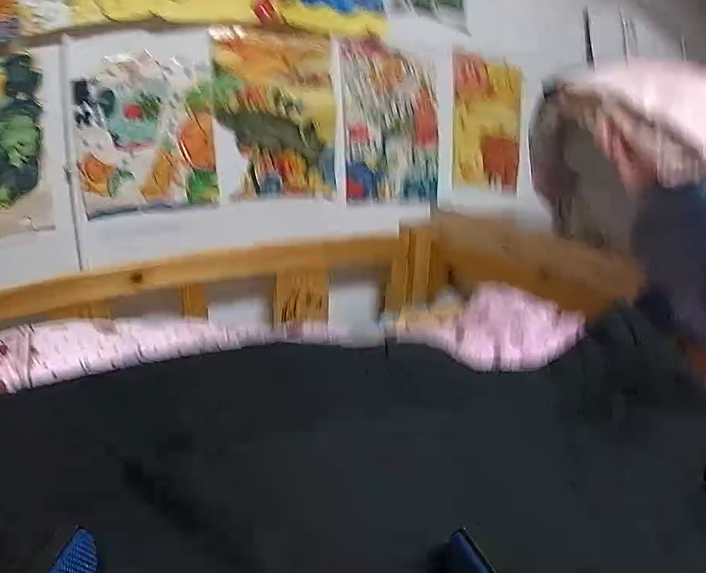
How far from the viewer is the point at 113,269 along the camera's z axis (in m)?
0.769

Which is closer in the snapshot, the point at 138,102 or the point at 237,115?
the point at 138,102

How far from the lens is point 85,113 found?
71.0 cm

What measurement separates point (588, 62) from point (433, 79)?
65.4 cm

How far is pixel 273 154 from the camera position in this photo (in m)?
0.904

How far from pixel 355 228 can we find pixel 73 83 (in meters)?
0.639

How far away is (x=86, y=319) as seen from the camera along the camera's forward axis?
2.429 feet

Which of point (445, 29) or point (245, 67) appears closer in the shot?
point (245, 67)

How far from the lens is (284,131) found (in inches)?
35.59

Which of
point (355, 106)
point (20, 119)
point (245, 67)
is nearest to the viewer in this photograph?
point (20, 119)

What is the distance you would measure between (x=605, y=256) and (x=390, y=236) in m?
0.463

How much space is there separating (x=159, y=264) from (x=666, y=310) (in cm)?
80.0

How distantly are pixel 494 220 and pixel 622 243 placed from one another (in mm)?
338

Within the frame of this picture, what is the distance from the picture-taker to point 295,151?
36.38 inches

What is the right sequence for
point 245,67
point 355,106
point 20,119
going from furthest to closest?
point 355,106 → point 245,67 → point 20,119

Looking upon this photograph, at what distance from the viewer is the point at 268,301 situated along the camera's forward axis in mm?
948

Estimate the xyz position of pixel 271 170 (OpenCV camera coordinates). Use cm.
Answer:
(-15.2, -23.2, 91.1)

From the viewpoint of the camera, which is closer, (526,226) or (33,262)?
(33,262)

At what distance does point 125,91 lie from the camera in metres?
0.736

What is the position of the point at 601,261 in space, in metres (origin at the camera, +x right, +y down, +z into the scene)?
(0.401, -0.060, 0.696)

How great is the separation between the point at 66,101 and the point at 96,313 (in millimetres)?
394

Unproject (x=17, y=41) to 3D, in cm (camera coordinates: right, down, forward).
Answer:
(-53.9, -47.7, 60.4)

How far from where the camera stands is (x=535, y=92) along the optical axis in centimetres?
118.0
